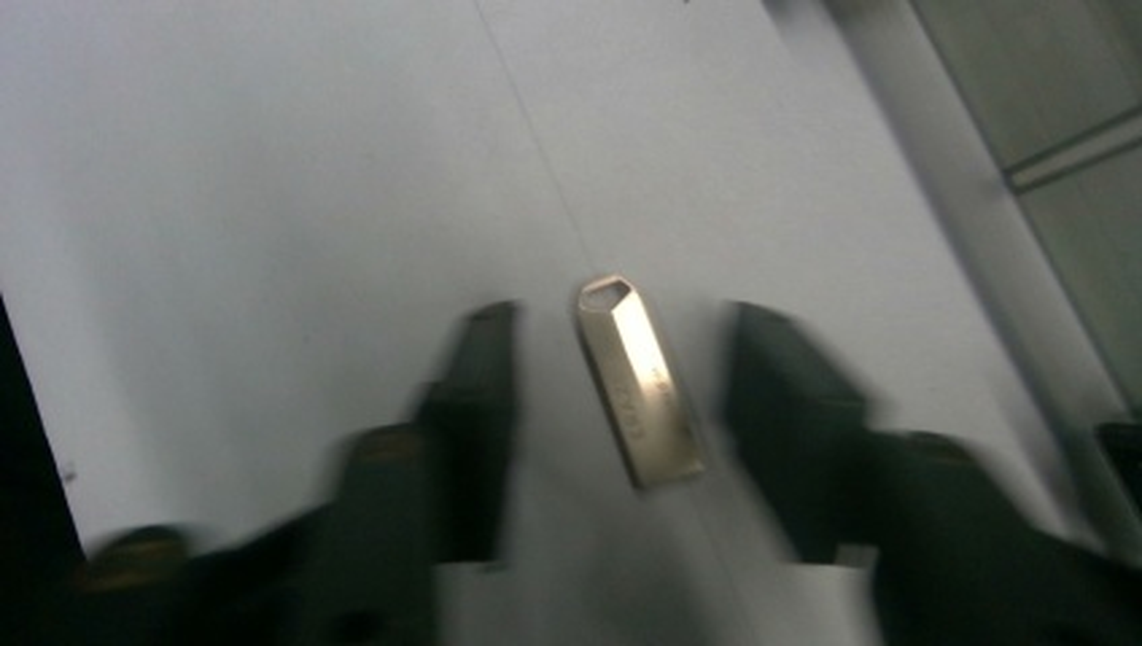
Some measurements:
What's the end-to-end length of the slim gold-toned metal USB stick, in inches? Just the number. 1.6
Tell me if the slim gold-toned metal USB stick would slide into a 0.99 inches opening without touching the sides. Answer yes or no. yes
